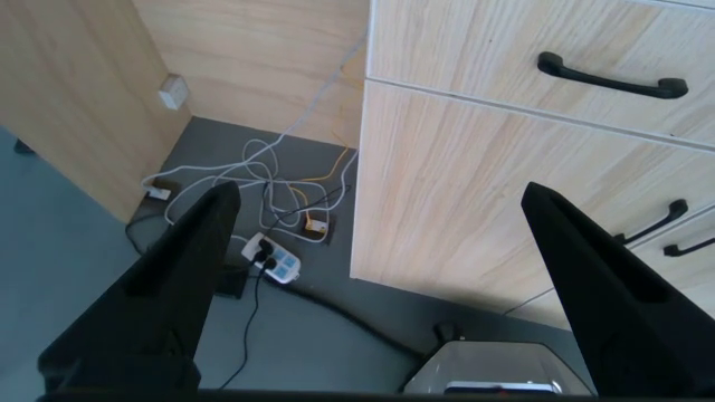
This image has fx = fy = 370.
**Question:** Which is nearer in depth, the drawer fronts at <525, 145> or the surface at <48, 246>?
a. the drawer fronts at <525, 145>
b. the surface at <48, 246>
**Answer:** a

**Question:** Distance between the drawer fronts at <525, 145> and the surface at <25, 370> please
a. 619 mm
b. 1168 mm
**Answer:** b

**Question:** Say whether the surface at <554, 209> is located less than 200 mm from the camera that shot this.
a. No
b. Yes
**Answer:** b

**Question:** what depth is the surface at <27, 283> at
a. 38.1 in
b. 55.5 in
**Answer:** a

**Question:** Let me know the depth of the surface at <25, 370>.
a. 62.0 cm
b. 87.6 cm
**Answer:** b

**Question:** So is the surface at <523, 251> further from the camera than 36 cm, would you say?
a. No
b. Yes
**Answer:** b

